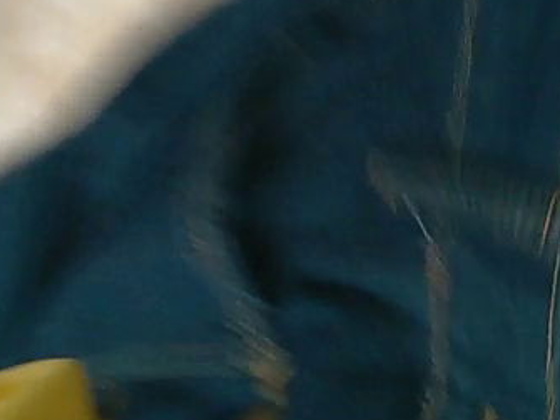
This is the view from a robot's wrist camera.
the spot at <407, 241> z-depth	19 cm
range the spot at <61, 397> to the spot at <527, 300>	12 cm
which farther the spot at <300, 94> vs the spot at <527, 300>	the spot at <300, 94>
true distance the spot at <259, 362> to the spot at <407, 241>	6 cm
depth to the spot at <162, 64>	26 cm
